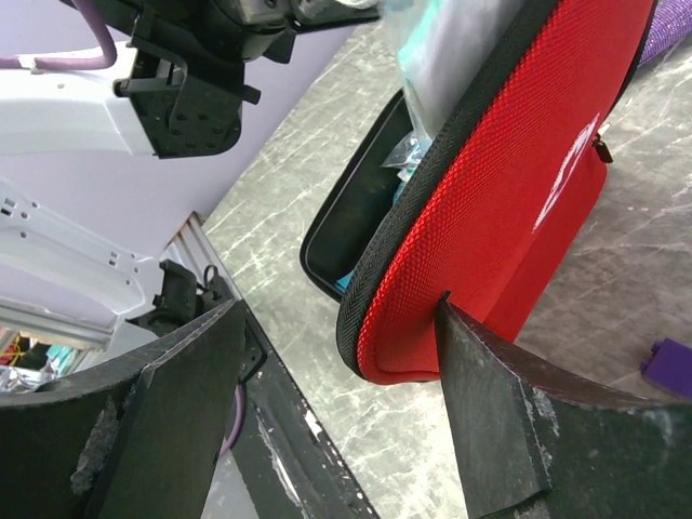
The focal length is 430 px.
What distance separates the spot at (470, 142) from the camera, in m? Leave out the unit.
0.120
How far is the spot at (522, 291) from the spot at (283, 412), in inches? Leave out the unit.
12.3
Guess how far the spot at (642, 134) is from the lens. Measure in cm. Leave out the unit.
39.0
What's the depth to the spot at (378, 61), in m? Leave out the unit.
0.673
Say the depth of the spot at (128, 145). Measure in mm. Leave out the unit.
284
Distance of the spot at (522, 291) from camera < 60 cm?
Yes
